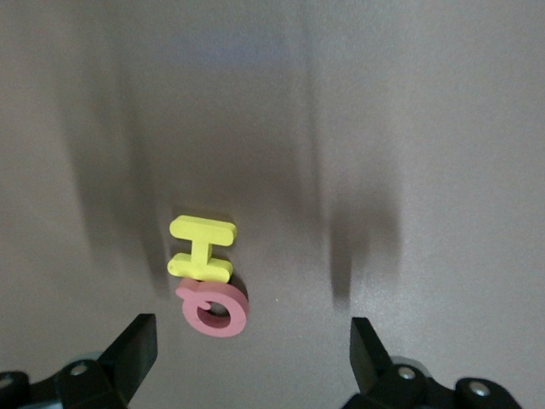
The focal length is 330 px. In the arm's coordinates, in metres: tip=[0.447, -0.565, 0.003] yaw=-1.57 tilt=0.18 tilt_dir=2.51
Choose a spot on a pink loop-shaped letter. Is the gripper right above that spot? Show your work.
Pink loop-shaped letter: pixel (213, 309)
Going straight down, the gripper lands at: (257, 322)
Error right in the picture: about -0.022 m
Error up in the picture: about 0.009 m
Picture right, in the arm's axes = (cos(yaw), sin(yaw)) = (cos(-1.57), sin(-1.57)) = (0.001, -1.000)
Picture up, in the arm's axes = (-sin(yaw), cos(yaw)) = (1.000, 0.001)
Move = error right * picture right + error up * picture up = -0.022 * (0.001, -1.000) + 0.009 * (1.000, 0.001) = (0.009, 0.022) m
Target = tip + move = (0.447, -0.565) + (0.009, 0.022) = (0.456, -0.543) m
Distance to move = sqrt(0.009^2 + 0.022^2) = 0.024 m
Lined up (within 0.02 m)? 0.024 >= 0.02, so no
